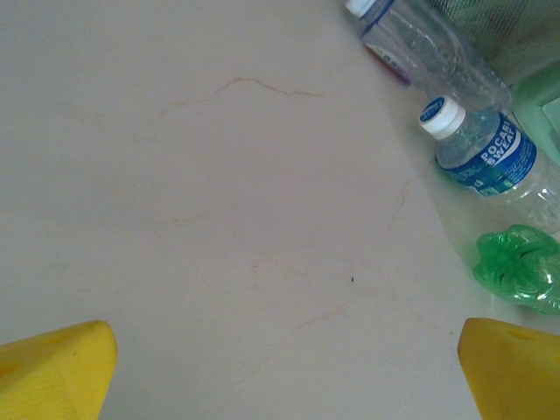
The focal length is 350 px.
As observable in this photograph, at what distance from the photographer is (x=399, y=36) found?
291 mm

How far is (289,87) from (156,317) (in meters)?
0.181

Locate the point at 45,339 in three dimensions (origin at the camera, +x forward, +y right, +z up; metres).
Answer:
(0.081, -0.056, -0.031)

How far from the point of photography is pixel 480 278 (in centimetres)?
28.1

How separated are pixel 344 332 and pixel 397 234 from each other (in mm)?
90

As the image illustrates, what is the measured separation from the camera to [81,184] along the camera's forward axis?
167mm

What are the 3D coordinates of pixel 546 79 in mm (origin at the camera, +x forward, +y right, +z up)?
(394, 308, 151)

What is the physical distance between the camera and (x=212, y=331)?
0.176m

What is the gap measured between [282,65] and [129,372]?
0.727 ft

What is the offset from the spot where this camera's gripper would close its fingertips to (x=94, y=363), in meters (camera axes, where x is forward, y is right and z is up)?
(-0.007, -0.049, -0.004)

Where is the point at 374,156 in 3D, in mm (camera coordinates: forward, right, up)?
(277, 76, 43)

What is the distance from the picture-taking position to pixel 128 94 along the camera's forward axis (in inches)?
7.62

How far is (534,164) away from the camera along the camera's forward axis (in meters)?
0.274

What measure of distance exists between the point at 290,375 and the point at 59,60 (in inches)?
8.27

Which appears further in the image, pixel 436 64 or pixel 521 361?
pixel 436 64

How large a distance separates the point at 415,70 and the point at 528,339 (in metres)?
0.287

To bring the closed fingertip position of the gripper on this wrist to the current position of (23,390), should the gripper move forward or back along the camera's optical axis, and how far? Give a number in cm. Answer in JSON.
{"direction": "back", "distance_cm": 2.9}

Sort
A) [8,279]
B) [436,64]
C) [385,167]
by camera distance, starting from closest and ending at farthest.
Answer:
1. [8,279]
2. [385,167]
3. [436,64]

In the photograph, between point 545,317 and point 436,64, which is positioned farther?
point 545,317

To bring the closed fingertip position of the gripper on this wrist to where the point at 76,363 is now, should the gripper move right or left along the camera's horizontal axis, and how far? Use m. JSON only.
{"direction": "left", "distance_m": 0.049}

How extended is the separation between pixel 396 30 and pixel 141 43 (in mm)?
206

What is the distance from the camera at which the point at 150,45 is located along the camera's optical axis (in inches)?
8.25

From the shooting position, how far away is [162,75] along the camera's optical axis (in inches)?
8.17

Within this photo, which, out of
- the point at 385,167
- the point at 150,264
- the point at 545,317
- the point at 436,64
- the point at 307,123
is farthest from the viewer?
the point at 545,317

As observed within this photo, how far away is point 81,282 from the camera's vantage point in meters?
0.155

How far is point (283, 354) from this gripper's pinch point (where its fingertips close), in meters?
0.106

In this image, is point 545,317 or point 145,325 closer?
point 145,325
